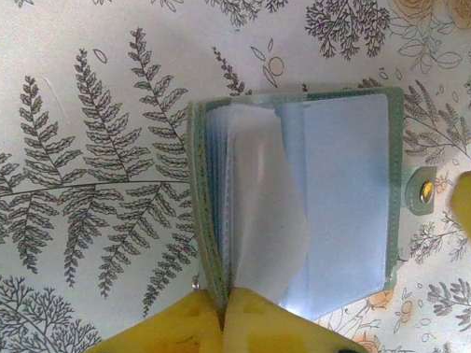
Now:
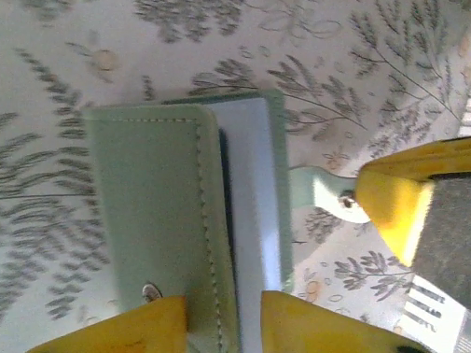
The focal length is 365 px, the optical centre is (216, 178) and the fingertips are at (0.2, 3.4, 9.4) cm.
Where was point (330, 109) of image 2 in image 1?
[443, 135]
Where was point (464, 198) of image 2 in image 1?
out of view
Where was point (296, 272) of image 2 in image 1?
[396, 289]
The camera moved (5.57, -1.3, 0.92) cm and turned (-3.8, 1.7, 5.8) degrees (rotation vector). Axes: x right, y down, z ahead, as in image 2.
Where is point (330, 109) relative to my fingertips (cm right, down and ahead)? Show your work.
In image 1: (443, 135)
Lens distortion: small
With the camera's turn undone = (443, 135) rotated by (3.8, -1.7, -5.8) degrees = (424, 89)
Parallax in x = 424 − 330 = 94 px
Pixels from centre = 424 − 216 = 208 px
Depth = (focal length × move right − pixels from centre × move ahead) ÷ parallax = (365 × 5.57 − 208 × 0.92) ÷ 94 = (2033.05 − 191.36) ÷ 94 = 1841.69 ÷ 94 = 19.6 cm
Right of the camera = (x − centre x) × depth ÷ focal length = (330 − 216) × 19.6 ÷ 365 = 6.1 cm
Down from the camera = (y − centre y) × depth ÷ focal length = (109 − 178) × 19.6 ÷ 365 = -3.7 cm
Offset = (right, down, depth) − fingertips = (6.1, -3.7, 19.6) − (0.2, 3.4, 9.4) = (5.9, -7.1, 10.2) cm
Between the fingers? no
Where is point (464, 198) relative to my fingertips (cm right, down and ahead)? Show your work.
In image 1: out of view, so can't triangulate
Depth by eye ≈ 11.3 cm
Right of the camera = (x − centre x) × depth ÷ focal length = (464 − 216) × 11.3 ÷ 365 = 7.7 cm
Down from the camera = (y − centre y) × depth ÷ focal length = (198 − 178) × 11.3 ÷ 365 = 0.6 cm
Offset = (right, down, depth) − fingertips = (7.7, 0.6, 11.3) − (0.2, 3.4, 9.4) = (7.5, -2.8, 1.9) cm
Between the fingers? no
